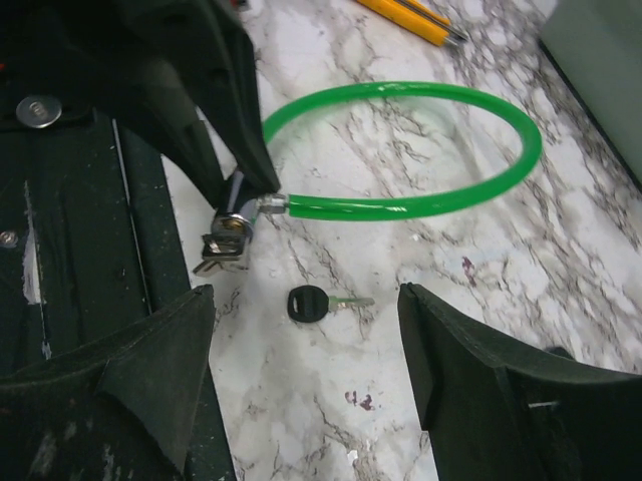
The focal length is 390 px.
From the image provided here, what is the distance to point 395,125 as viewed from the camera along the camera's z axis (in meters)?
0.353

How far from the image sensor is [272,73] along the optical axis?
1.150 ft

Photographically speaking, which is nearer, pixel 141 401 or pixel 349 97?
pixel 141 401

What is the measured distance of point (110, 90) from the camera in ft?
0.440

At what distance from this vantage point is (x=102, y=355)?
0.084 m

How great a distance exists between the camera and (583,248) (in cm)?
34.1

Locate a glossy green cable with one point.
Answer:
[401, 208]

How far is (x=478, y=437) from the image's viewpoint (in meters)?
0.078

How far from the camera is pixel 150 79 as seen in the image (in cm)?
14.9

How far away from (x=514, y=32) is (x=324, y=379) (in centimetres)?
41.6

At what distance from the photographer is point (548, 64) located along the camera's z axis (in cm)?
41.7

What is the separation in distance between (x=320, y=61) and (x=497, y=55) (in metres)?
0.192

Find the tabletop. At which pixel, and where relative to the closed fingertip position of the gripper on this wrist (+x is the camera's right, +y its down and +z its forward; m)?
(471,252), offset (0.127, -0.012, 0.172)

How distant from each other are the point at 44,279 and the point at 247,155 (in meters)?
0.181

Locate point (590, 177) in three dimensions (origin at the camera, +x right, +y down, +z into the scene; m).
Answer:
(0.254, -0.063, 0.371)

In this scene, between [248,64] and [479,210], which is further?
[479,210]

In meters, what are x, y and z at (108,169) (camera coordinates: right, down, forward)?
(-0.163, -0.056, 0.295)

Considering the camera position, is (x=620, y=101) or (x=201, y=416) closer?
(x=201, y=416)

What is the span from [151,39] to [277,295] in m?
0.193
